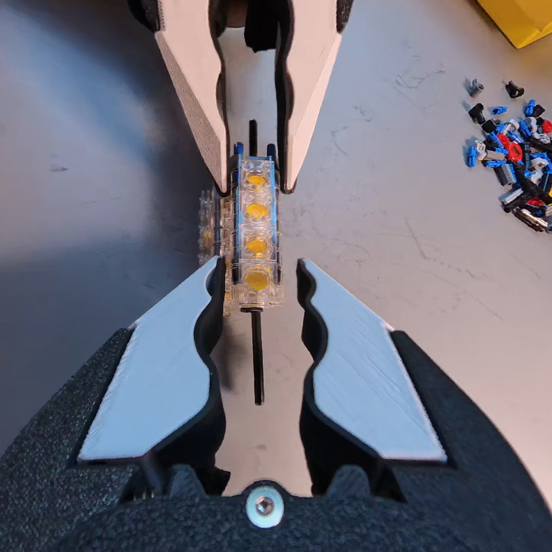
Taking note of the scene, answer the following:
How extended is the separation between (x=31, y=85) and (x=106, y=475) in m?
0.214

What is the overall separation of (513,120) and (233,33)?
234mm

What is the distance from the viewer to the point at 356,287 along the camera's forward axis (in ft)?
0.657

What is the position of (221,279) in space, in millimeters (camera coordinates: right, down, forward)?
(-21, 2, 121)

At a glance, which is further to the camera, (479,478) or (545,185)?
(545,185)

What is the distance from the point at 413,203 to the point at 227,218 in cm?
14.2

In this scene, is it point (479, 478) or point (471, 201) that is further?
point (471, 201)

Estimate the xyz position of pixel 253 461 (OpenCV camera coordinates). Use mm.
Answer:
(-11, 90, 151)

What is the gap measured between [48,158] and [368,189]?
19.0 centimetres

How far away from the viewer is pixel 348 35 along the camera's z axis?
27.4cm

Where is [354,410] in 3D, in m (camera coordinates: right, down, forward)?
(0.017, 0.030, 0.070)

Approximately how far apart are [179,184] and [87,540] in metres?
0.172

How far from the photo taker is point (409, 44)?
0.294 m

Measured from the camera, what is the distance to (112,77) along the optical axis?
0.198m

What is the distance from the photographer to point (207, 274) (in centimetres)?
12.0

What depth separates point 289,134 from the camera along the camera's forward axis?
14.8cm

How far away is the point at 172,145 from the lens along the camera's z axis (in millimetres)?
195

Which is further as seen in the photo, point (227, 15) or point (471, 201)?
point (471, 201)

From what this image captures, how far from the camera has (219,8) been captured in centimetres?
16.6

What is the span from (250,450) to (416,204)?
0.193m

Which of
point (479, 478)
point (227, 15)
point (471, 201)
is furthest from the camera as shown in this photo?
point (471, 201)

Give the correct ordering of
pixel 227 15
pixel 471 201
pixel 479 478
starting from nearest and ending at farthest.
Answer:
pixel 479 478 → pixel 227 15 → pixel 471 201

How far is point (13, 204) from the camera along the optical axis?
0.158m
